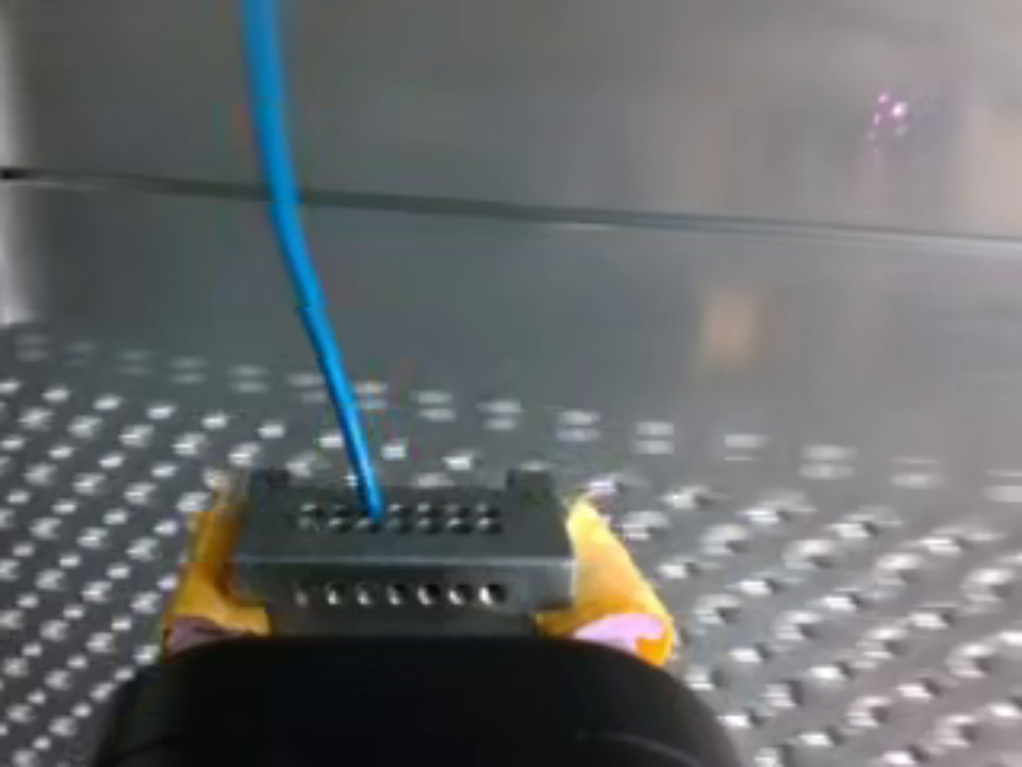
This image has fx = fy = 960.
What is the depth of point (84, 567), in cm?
33.5
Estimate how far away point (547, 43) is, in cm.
23.3
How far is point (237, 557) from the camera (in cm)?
11.4
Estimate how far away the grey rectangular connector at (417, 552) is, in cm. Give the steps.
Real size ≈ 4.0 cm
Opposite edges: (234, 552), (570, 552)
Apparent size = 570 - 234 = 336 px
Distance from the camera = focal length · real size / apparent size = 960 · 4.0 / 336 = 11.4 cm
